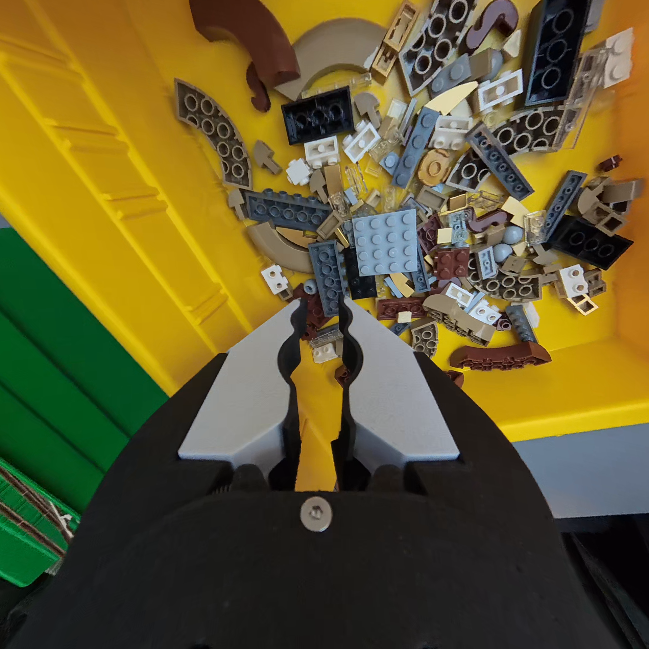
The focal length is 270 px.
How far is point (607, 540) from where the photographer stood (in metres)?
0.422

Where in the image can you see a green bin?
(52, 333)

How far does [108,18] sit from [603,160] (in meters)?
0.227

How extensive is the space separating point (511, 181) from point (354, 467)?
17.8 centimetres

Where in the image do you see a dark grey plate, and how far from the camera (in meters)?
(326, 277), 0.162 meters

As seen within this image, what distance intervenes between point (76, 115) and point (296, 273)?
0.114 m

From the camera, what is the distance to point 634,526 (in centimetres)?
38.8

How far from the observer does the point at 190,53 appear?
129 mm

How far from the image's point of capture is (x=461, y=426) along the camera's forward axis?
0.230 feet

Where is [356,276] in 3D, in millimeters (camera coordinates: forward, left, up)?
(163, -19, 29)

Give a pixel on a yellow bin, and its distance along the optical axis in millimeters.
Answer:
[133,224], 103 millimeters

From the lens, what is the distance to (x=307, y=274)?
176 millimetres

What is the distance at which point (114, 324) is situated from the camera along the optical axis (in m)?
0.089

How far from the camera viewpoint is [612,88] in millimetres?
115

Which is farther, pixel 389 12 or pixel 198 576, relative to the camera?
pixel 389 12

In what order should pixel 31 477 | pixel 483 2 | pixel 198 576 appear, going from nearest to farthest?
pixel 198 576
pixel 483 2
pixel 31 477

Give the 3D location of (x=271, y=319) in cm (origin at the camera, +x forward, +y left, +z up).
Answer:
(11.3, 2.2, 0.2)

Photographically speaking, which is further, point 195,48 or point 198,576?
point 195,48

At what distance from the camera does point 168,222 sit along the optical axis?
11.8 cm

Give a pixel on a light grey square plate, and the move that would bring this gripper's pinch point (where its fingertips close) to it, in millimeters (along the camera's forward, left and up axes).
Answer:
(384, 245), offset (-6, -33, 28)

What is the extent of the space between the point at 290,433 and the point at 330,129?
137 mm
